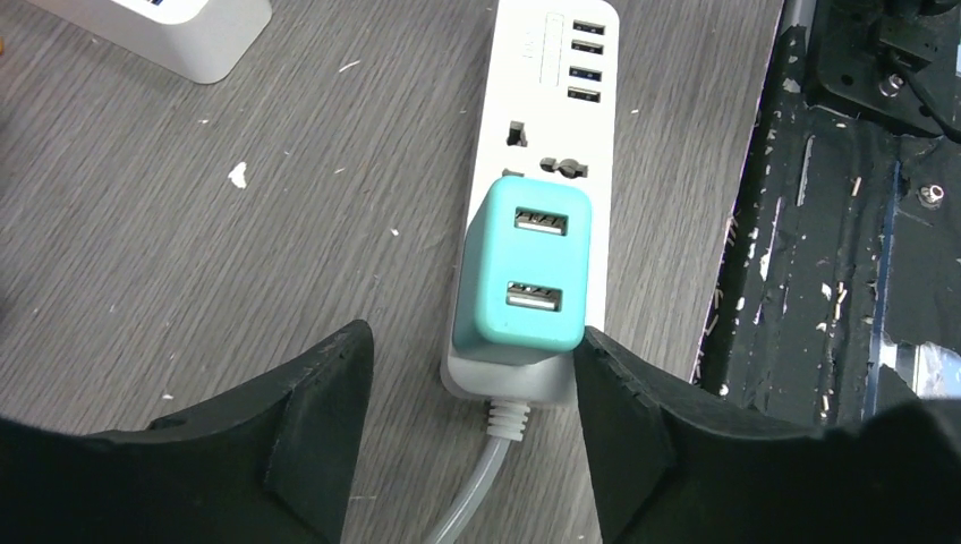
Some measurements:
By how much should the gripper move forward to bring its tips level with the white plastic power-strip socket at (552, 45), in centimetres?
10.2 centimeters
In which direction and by how much should the end effector translate sideways to align with the teal plug at (521, 291), in centimetres?
right 1.2 centimeters
What is the lateral distance, with direction, from the gripper tips to the white power strip at (192, 34), in centimetres?
left 9.9 centimeters
need to line the fingers up with the white plastic power-strip socket at (552, 45), which way, left or right?
right
